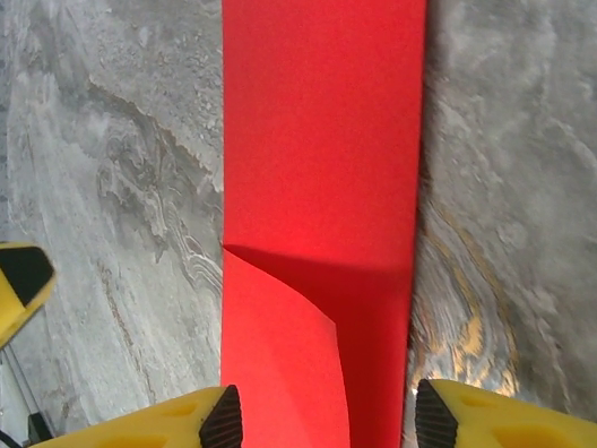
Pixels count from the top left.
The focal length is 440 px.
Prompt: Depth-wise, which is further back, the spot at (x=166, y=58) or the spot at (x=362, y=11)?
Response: the spot at (x=166, y=58)

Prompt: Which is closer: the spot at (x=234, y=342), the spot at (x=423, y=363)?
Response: the spot at (x=423, y=363)

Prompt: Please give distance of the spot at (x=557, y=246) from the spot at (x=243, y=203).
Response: 11.3 centimetres

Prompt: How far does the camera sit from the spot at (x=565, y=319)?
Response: 8.8 centimetres

